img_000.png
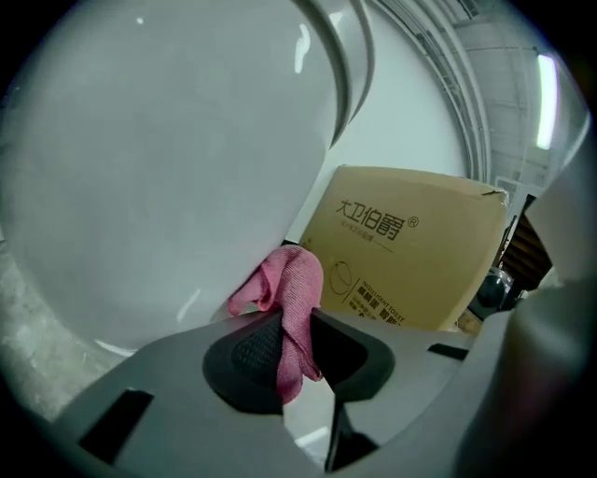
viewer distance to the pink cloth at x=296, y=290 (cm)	10.4
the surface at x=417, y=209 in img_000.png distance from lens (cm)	33.5
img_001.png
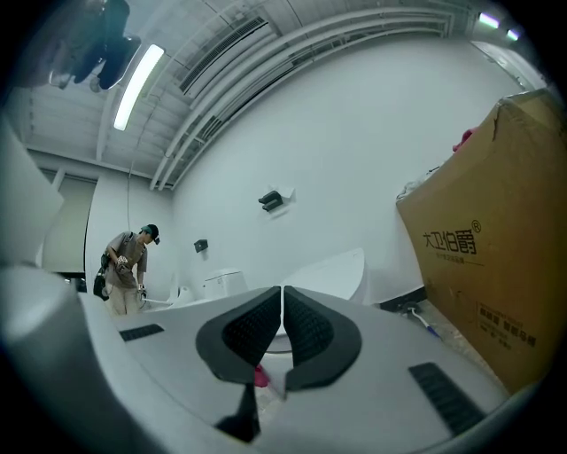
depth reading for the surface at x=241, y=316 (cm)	6.5
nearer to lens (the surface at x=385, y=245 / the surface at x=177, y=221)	surface at x=385, y=245
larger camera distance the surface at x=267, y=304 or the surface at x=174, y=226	surface at x=174, y=226
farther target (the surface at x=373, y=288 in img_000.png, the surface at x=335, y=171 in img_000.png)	surface at x=335, y=171 in img_000.png
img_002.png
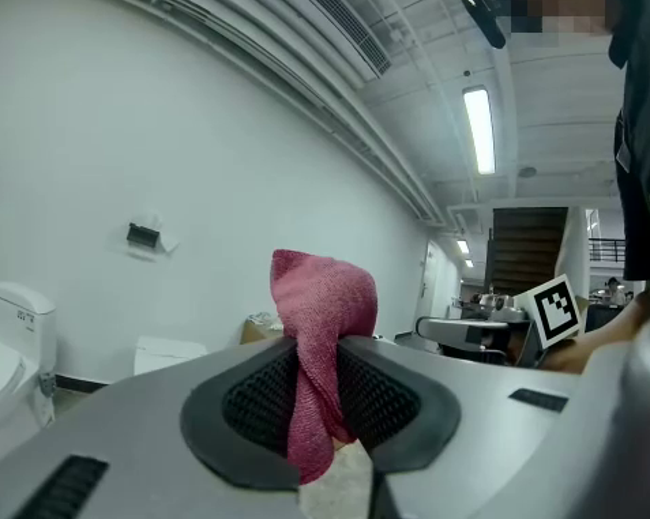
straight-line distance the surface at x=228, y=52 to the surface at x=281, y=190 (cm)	115.8
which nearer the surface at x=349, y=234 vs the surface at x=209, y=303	surface at x=209, y=303
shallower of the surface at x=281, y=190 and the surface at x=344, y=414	surface at x=344, y=414
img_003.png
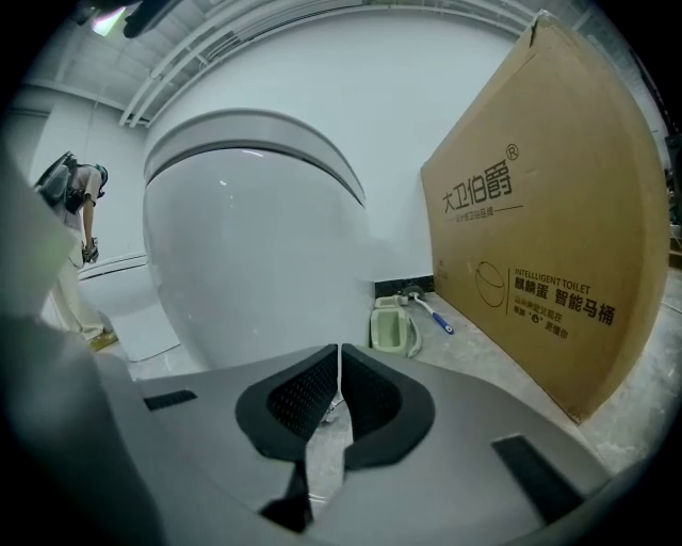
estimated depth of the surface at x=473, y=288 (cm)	42.4
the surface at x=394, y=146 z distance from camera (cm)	70.2
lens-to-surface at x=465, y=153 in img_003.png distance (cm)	32.4
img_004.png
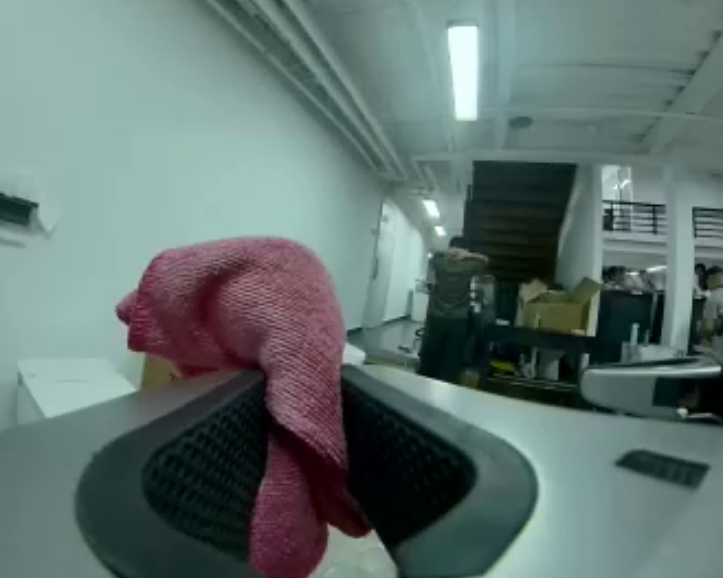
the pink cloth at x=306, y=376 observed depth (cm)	10.6
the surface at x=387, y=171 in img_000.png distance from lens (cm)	46.2
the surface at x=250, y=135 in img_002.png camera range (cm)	129.1
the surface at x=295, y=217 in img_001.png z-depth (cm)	100.9
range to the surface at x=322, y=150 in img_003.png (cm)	19.1
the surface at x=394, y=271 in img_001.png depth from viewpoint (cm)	66.2
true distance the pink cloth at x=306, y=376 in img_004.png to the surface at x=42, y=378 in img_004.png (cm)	139.6
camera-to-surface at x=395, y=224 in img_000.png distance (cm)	38.7
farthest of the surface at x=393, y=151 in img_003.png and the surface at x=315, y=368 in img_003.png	surface at x=393, y=151 in img_003.png
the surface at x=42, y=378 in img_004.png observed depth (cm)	89.3
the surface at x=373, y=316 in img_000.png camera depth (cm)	36.7
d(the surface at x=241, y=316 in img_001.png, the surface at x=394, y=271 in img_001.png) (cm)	95.4
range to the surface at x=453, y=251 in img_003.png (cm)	53.4
